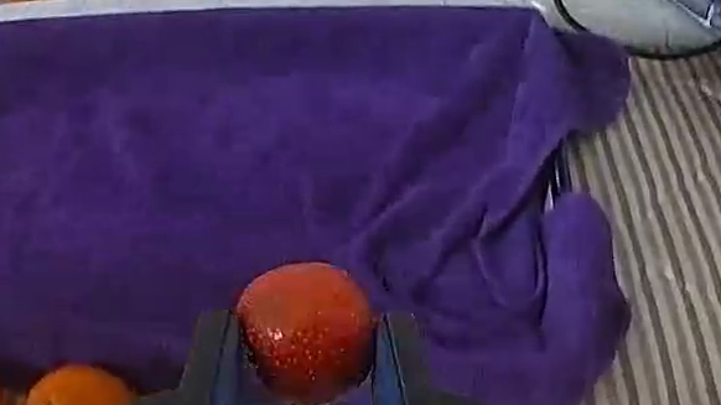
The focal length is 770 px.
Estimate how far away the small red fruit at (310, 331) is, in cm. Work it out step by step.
Real size ~ 2.3 cm
Edge pixels: (279, 266), (340, 395)
Size in the image = sqrt((340 - 279)**2 + (395 - 266)**2) = 143 px
Depth = focal length * real size / size in the image = 770 * 2.3 / 143 = 12.4 cm
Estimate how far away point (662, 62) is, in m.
0.385
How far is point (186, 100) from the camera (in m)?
0.393
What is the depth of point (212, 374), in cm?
9.7
